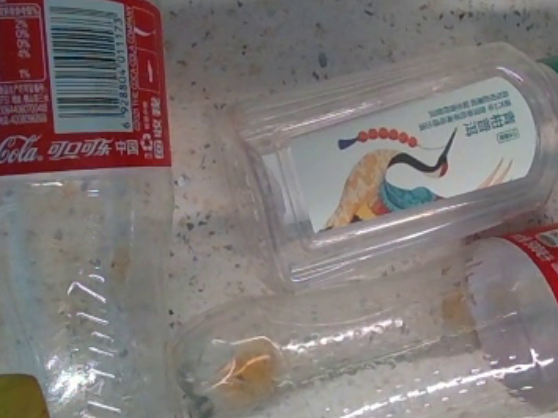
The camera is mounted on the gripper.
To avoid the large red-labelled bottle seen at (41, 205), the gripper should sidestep right.
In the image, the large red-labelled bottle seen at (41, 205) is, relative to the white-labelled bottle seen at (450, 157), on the left.
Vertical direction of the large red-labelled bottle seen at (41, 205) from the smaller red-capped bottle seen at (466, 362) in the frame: up
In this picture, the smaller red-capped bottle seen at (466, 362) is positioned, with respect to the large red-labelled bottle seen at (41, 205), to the right.
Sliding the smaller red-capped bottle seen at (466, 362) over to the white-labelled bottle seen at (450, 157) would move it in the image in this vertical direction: up.
